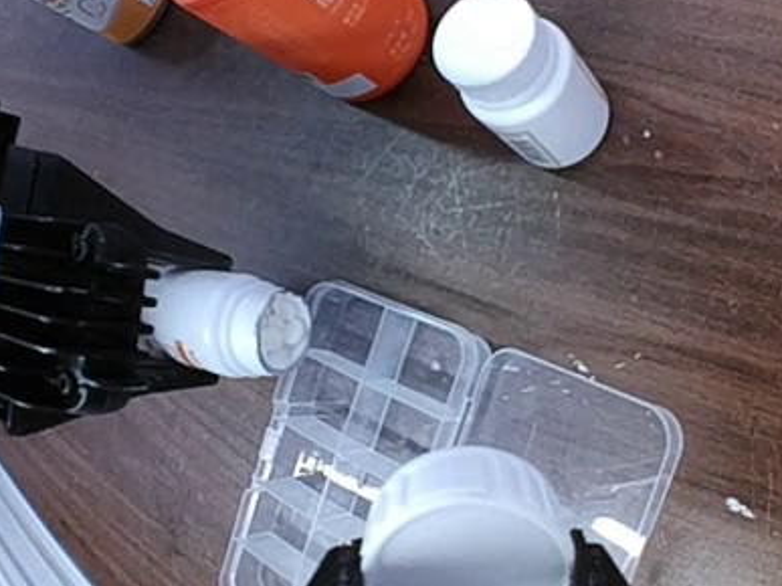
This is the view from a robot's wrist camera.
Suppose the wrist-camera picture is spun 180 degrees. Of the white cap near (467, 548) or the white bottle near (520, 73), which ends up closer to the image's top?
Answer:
The white cap
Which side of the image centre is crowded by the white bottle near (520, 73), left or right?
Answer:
Right
